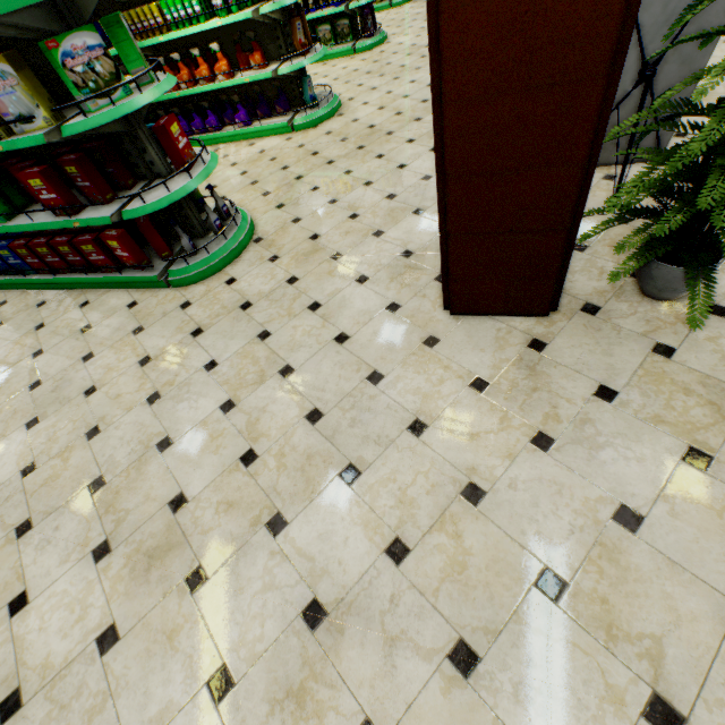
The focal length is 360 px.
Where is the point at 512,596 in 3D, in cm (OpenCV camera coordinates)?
(60, 94, 145)

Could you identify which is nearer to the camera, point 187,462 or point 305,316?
point 187,462

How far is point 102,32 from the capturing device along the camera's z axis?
16.8 ft

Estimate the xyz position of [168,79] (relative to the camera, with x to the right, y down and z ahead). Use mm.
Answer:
(-1481, -2155, 2764)

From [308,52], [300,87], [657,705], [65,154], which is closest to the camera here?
[657,705]

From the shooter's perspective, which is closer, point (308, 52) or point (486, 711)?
point (486, 711)

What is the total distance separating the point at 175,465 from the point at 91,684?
0.99 m

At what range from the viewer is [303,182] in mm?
4242

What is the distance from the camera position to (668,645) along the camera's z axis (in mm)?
1275

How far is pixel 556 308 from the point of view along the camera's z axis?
227 cm

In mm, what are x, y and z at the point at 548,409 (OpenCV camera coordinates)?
(977, 247, 1901)

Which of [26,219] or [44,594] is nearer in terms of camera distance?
[44,594]

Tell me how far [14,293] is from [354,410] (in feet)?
14.5

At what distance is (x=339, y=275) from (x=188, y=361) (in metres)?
1.35

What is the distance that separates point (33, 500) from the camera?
7.38 feet

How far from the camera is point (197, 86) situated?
5.24m

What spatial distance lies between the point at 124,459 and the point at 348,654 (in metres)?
1.77

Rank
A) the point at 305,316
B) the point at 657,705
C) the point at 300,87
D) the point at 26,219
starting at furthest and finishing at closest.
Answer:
the point at 300,87
the point at 26,219
the point at 305,316
the point at 657,705

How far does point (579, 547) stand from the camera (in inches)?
59.2

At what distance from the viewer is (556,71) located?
1.35 metres

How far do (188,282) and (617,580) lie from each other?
3629 millimetres

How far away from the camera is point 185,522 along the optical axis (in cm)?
194

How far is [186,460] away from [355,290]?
1.66 meters
